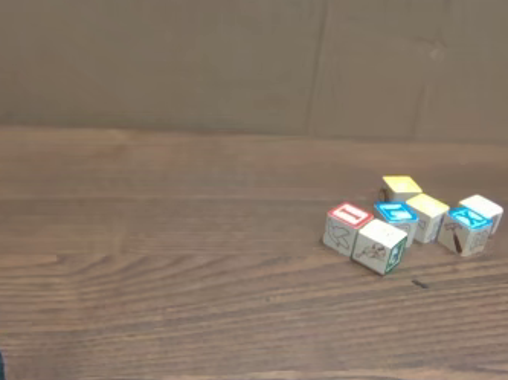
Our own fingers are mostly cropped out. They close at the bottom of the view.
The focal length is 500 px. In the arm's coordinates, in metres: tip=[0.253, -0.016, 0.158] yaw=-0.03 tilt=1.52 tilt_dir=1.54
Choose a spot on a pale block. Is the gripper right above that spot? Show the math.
Pale block: at (379, 249)
Where the gripper would land: below the image
Error right in the image: about 0.114 m
Error up in the image: about 0.256 m
Image right, in the arm's axes = (cos(yaw), sin(yaw)) = (cos(-0.03), sin(-0.03)) = (1.000, -0.030)
Image up, in the arm's axes = (-sin(yaw), cos(yaw)) = (0.030, 1.000)
Move = error right * image right + error up * image up = 0.114 * (1.000, -0.030) + 0.256 * (0.030, 1.000) = (0.122, 0.253) m
New position = tip + move = (0.253, -0.016) + (0.122, 0.253) = (0.375, 0.237) m
Distance to move = sqrt(0.122^2 + 0.253^2) = 0.281 m
Lined up (within 0.02 m)? 0.281 >= 0.02, so no
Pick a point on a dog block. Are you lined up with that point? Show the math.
Dog block: at (467, 226)
Where the gripper would land: below the image
Error right in the image: about 0.198 m
Error up in the image: about 0.290 m
Image right, in the arm's axes = (cos(yaw), sin(yaw)) = (cos(-0.03), sin(-0.03)) = (1.000, -0.030)
Image up, in the arm's axes = (-sin(yaw), cos(yaw)) = (0.030, 1.000)
Move = error right * image right + error up * image up = 0.198 * (1.000, -0.030) + 0.290 * (0.030, 1.000) = (0.207, 0.284) m
New position = tip + move = (0.253, -0.016) + (0.207, 0.284) = (0.460, 0.268) m
Distance to move = sqrt(0.207^2 + 0.284^2) = 0.351 m
Lined up (within 0.02 m)? 0.351 >= 0.02, so no
